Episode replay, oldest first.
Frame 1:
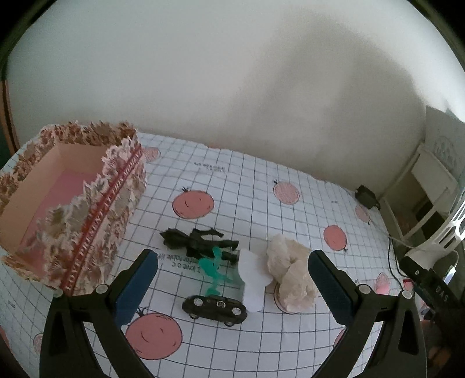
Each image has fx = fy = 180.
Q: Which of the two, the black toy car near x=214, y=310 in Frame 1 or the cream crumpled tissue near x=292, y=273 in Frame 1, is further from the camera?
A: cream crumpled tissue
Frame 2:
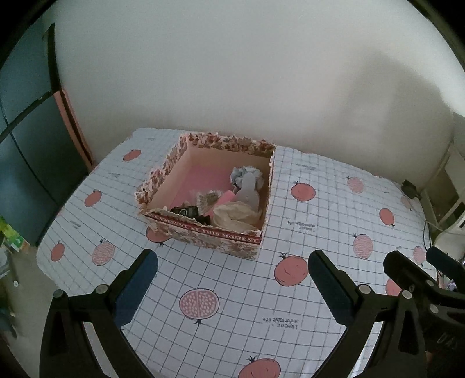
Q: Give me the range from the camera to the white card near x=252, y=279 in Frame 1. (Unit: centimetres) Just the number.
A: 21.2
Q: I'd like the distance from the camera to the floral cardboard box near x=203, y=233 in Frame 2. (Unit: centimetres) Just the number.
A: 28.9
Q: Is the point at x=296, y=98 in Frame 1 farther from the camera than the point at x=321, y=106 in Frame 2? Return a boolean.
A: false
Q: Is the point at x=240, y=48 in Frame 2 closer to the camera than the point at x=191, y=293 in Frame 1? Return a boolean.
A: false
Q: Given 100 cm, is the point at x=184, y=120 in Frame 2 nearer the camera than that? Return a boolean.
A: true
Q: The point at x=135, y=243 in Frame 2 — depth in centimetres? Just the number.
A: 35.4
